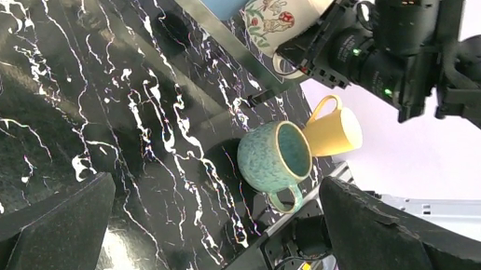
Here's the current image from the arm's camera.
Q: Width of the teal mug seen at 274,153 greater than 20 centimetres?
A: No.
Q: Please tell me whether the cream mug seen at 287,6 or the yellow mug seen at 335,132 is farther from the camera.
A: The yellow mug.
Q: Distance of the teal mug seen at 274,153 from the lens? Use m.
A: 0.516 metres.
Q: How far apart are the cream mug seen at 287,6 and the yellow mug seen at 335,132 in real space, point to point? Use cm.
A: 29.1 centimetres.
